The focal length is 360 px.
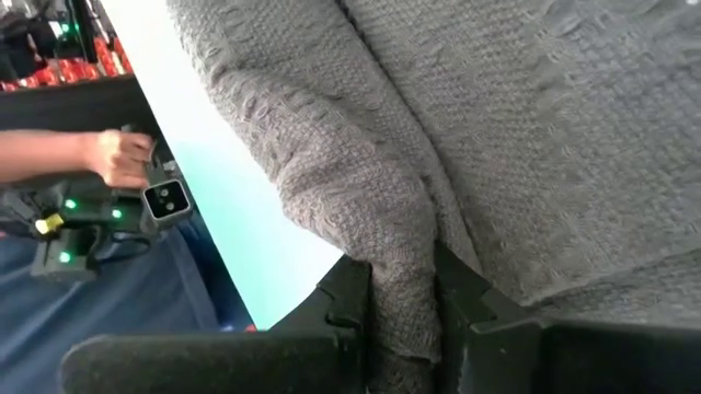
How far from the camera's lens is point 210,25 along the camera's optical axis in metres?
0.12

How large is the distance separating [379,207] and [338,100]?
4.3 centimetres

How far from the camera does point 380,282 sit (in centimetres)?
8.3

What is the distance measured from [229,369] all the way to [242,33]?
114 mm

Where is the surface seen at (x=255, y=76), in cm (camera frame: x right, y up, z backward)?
(-3.1, 3.9, -11.4)

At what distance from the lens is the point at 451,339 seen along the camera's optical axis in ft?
0.23

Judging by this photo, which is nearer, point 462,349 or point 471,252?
point 462,349

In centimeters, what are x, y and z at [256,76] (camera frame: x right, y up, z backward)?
(-3.1, 3.9, -11.4)

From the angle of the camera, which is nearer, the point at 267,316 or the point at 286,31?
the point at 286,31

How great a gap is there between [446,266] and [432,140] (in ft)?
0.16

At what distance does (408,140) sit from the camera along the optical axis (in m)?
0.11

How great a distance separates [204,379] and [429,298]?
57 mm

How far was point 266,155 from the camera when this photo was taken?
10.9 cm

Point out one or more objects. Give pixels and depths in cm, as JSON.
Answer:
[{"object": "towel", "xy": [383, 234], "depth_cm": 8.6}]

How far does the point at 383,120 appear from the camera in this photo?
110 millimetres

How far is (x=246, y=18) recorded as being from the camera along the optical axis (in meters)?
0.12

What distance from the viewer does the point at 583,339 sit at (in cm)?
3.7

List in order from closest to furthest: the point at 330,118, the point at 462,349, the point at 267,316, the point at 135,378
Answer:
the point at 135,378
the point at 462,349
the point at 330,118
the point at 267,316
